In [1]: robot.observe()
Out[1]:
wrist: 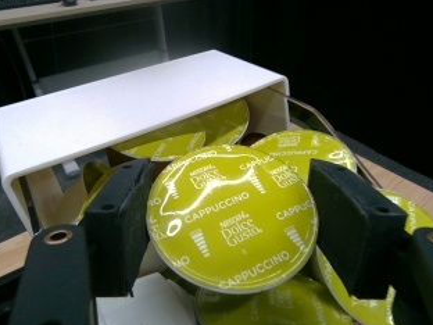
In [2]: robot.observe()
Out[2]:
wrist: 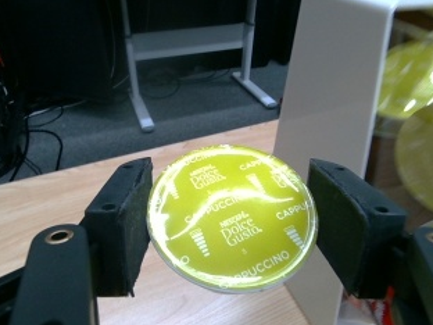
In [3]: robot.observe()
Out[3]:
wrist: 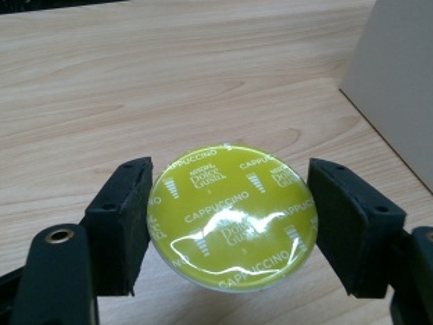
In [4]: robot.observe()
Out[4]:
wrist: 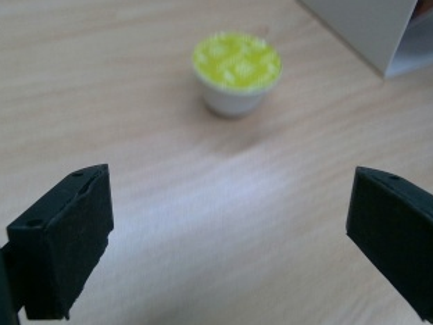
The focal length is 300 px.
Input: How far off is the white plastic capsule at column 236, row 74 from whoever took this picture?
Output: Its depth is about 173 millimeters.
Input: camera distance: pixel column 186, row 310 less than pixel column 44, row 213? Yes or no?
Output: No
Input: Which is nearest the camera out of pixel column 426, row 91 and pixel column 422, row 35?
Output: Pixel column 426, row 91 is nearer the lens.
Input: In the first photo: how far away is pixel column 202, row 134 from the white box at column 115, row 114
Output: Roughly 44 millimeters in a straight line.
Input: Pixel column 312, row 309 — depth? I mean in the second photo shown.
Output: It's about 263 millimeters away.
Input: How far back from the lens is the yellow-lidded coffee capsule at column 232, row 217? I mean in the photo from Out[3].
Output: That's 88 millimeters.
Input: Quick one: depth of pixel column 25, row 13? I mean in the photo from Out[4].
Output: I'd say 241 millimeters.
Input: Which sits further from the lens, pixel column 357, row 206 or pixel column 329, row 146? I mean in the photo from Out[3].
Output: Pixel column 329, row 146 is the farther one.
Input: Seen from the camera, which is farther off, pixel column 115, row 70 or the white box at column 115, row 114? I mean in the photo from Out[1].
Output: Looks like pixel column 115, row 70.
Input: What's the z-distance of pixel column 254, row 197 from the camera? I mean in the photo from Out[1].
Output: Around 89 millimeters.
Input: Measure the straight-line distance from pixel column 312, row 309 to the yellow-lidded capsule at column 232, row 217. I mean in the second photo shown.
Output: Best guess: 221 millimeters.
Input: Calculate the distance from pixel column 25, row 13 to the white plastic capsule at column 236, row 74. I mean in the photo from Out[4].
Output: Estimated: 198 millimeters.
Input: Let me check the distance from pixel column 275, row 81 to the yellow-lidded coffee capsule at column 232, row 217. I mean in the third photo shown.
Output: 189 millimeters or so.
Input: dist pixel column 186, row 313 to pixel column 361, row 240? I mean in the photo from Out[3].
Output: 95 millimeters
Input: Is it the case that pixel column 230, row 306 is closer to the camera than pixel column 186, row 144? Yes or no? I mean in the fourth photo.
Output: Yes
